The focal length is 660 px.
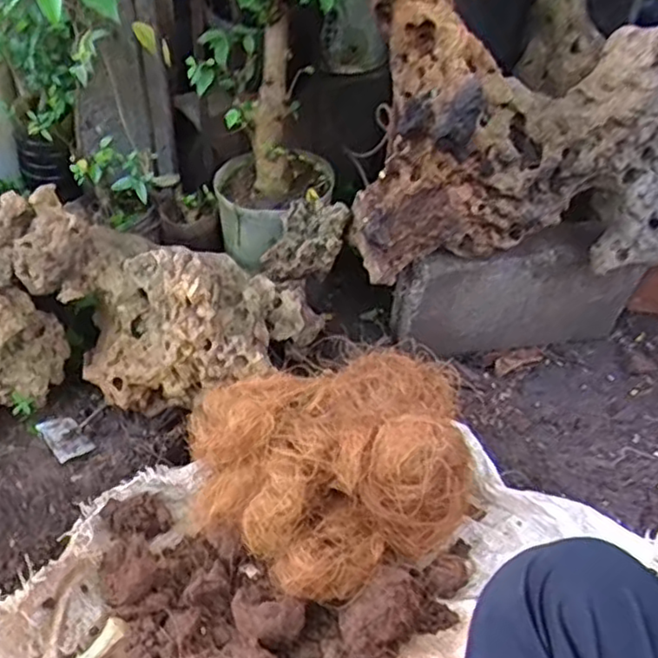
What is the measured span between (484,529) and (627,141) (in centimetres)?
39.5

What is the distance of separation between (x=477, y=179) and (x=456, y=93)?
0.295 ft

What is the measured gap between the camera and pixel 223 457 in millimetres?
650

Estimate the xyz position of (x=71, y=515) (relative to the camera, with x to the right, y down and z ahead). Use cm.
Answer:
(-27.5, 19.9, 67.3)

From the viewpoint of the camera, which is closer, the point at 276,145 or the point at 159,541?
the point at 159,541

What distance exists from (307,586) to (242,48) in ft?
1.92

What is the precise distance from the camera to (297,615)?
1.882ft

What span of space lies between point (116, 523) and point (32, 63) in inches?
22.37

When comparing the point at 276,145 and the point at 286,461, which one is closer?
the point at 286,461

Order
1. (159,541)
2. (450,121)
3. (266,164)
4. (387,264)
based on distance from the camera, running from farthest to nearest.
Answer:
(266,164), (387,264), (159,541), (450,121)

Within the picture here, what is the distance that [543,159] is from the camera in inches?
25.86

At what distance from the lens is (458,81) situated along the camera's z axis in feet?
1.97

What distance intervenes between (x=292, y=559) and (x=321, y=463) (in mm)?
92

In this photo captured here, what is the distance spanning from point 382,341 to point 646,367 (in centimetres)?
32.7

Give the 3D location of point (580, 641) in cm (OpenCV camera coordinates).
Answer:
(15.9, 20.0, 42.5)

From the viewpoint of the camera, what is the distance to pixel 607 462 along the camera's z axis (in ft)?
2.54

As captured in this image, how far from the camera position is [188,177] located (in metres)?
1.04

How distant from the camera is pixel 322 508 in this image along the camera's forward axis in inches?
24.46

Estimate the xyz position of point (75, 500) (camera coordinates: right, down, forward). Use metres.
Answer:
(-0.275, 0.186, 0.683)

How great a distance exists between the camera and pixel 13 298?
2.265ft

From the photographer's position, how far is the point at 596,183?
0.72 meters

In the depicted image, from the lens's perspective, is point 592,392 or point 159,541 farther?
point 592,392

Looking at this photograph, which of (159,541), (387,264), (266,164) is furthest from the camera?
(266,164)
